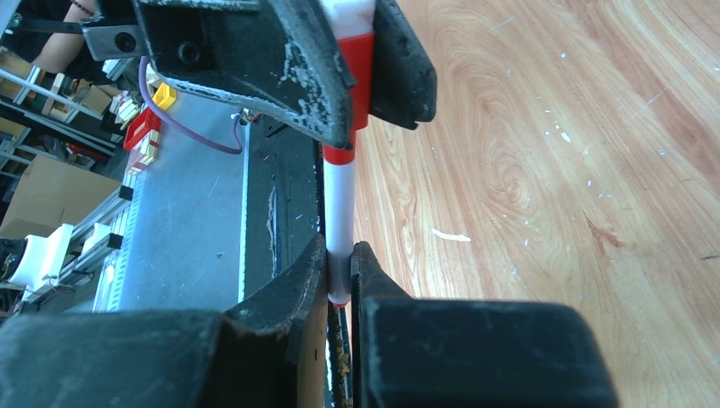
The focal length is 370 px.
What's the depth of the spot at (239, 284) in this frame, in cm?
About 42.4 cm
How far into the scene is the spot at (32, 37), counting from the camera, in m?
About 1.102 m
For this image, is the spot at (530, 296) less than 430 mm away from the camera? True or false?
True
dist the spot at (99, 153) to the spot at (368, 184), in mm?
About 5010 mm
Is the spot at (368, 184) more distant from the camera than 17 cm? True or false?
True
